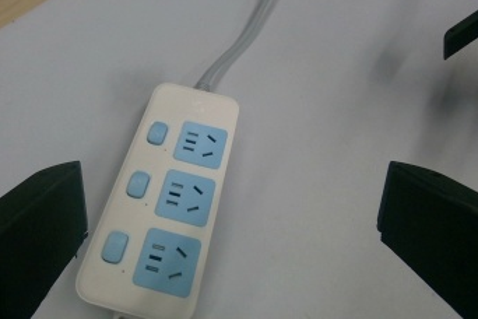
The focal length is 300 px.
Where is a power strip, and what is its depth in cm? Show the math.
Location: (162, 200)
Edges: (113, 192), (215, 216)
Span in pixels = √((215 - 113)² + (216 - 192)²) = 105 px
Actual span ≈ 6.9 cm
Distance = focal length × actual span / span in pixels = 300 × 6.9 / 105 = 19.7 cm
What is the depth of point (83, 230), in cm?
8.4
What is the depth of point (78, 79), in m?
0.280
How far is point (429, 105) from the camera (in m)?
0.300
